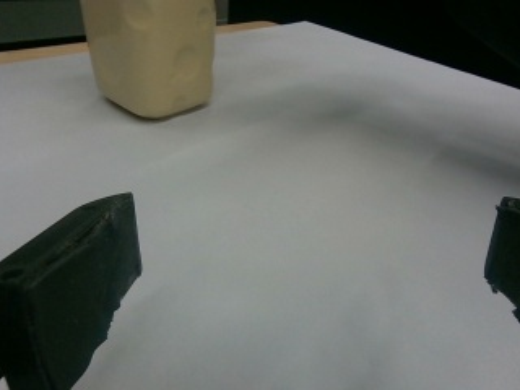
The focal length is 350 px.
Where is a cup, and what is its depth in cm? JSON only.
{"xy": [153, 52], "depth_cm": 25.9}
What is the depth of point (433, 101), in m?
0.425
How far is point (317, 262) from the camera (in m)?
0.198
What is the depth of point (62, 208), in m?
0.205
